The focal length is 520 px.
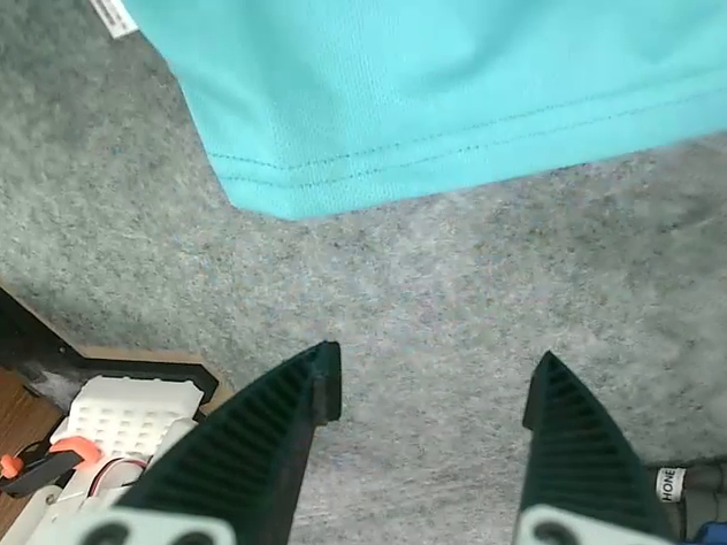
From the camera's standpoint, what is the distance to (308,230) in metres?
0.188

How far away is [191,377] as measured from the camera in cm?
24.1

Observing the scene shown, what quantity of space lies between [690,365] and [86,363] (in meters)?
0.260

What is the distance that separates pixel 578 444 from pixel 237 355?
168mm

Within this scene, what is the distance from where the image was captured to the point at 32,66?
16.8cm

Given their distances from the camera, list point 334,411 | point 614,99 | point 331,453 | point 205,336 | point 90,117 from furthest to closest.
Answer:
point 331,453 → point 205,336 → point 90,117 → point 614,99 → point 334,411

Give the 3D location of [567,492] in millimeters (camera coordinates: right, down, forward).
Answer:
(32, 35, 81)

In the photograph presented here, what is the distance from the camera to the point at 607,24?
133mm

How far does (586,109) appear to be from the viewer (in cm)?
14.7

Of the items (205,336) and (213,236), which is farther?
(205,336)

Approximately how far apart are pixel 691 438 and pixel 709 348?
0.052m

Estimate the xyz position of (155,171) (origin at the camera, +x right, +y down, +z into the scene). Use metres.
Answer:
(-0.072, -0.035, 0.184)

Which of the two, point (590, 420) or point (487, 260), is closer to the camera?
point (590, 420)

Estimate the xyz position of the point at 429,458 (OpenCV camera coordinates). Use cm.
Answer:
(3.2, 9.0, 25.0)

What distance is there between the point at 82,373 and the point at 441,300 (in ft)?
0.570

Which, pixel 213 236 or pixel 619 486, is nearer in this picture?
pixel 619 486

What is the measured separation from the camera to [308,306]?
0.208 m

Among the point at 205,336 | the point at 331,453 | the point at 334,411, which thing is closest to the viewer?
the point at 334,411

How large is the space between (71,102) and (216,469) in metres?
0.142

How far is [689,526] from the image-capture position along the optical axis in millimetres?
206

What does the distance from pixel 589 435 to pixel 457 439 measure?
15.5 cm

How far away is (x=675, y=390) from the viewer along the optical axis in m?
0.205

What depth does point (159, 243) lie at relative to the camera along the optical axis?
0.202 meters
